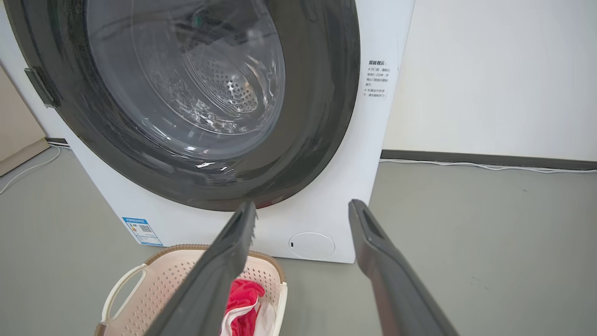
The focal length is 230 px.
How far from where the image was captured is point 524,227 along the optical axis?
0.770 metres

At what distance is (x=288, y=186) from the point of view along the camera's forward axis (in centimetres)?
43.5

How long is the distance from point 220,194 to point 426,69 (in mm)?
921

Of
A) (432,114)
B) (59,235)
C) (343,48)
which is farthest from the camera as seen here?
(432,114)

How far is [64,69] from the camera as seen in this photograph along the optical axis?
34.7cm

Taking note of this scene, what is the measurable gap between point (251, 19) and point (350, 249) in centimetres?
52.7

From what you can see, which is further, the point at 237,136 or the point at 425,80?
the point at 425,80

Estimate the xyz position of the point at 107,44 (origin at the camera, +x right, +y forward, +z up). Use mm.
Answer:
(-302, 354, 225)

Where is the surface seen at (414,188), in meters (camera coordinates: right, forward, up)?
(0.488, 0.962, -0.009)

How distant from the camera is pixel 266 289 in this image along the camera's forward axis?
500 mm

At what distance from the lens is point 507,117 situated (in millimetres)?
980

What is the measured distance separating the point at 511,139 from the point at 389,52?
3.743ft

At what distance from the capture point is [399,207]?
2.827 ft

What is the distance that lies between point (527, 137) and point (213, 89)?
4.454 feet

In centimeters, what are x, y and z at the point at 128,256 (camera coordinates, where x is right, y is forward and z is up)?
(-50.4, 67.4, -20.9)

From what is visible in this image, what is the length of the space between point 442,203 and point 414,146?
14.26 inches

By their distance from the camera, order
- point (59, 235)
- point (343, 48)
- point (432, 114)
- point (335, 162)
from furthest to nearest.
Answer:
point (432, 114), point (59, 235), point (335, 162), point (343, 48)

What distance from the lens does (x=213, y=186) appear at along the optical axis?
1.506 feet

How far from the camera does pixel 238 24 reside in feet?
1.107

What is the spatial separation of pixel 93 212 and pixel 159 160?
0.625 m

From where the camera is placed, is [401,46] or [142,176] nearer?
[401,46]

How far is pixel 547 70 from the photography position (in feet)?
2.740

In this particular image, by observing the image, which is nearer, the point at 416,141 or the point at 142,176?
the point at 142,176
